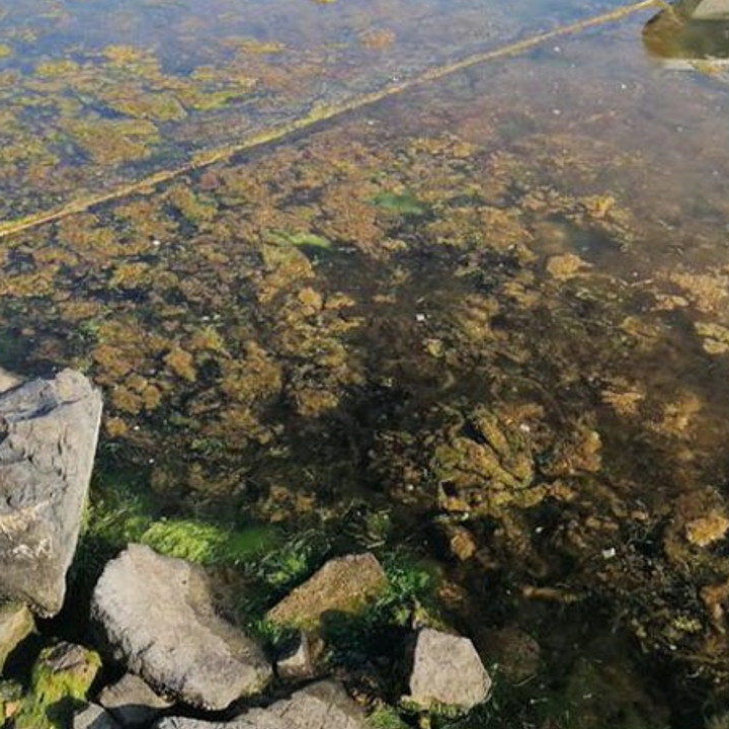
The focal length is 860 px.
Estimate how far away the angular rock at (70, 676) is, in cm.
371.9
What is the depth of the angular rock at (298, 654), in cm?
380.3
